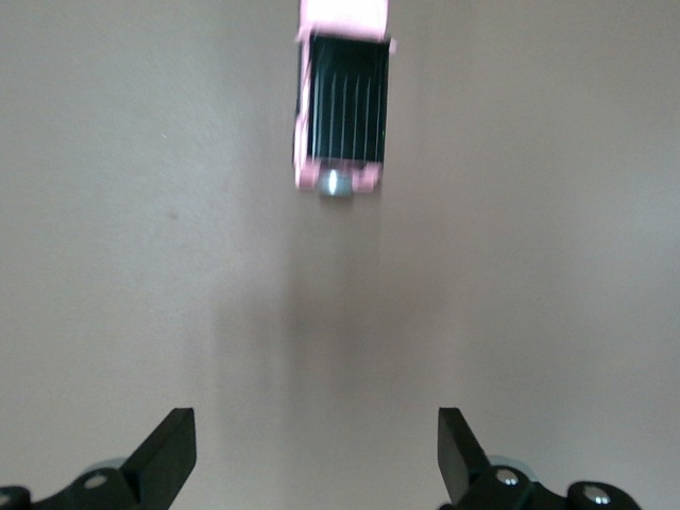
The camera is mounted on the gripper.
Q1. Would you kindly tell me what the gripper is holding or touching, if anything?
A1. The gripper is open and is not holding anything.

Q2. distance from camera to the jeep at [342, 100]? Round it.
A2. Roughly 0.23 metres

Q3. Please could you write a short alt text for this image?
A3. A pink and black toy vehicle on a plain surface in front of an open black gripper.

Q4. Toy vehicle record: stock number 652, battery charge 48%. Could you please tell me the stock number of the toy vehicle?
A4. The stock number of the toy vehicle is 652.

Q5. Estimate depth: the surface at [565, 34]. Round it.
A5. Roughly 0.28 metres

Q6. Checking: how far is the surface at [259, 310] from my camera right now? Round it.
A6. Roughly 0.27 metres

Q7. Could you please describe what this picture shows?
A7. A pink toy vehicle with a dark, ridged bed lies on a plain greyish surface, partly cut off by the top edge, while two black gripper fingers are visible at the bottom corners.

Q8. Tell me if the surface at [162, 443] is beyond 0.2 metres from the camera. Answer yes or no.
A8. No

